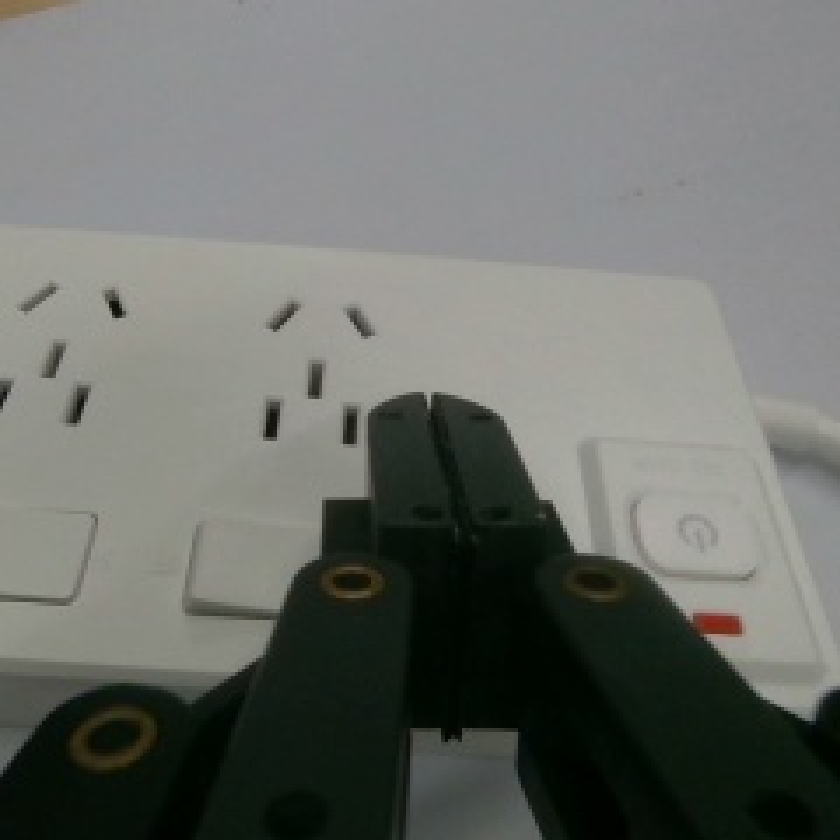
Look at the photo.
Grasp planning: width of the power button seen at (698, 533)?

~1.8 centimeters

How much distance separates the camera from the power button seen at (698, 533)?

~11.1 centimeters

